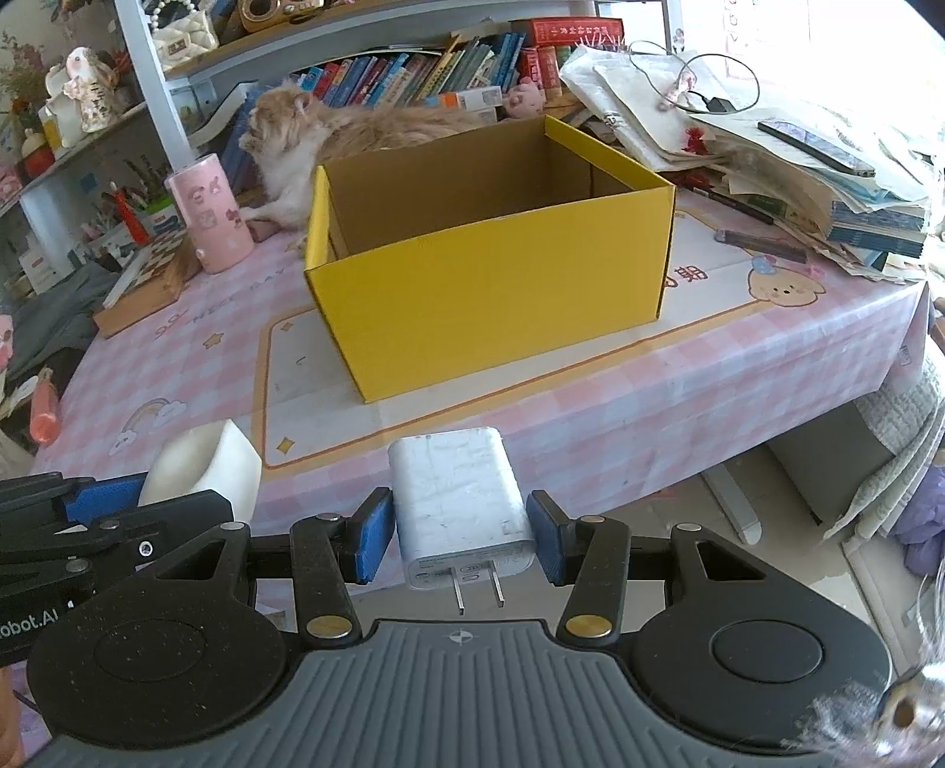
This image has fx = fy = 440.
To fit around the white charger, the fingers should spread 3.7 cm.
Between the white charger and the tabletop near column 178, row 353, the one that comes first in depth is the white charger.
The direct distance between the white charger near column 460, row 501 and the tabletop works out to 43.4 cm.
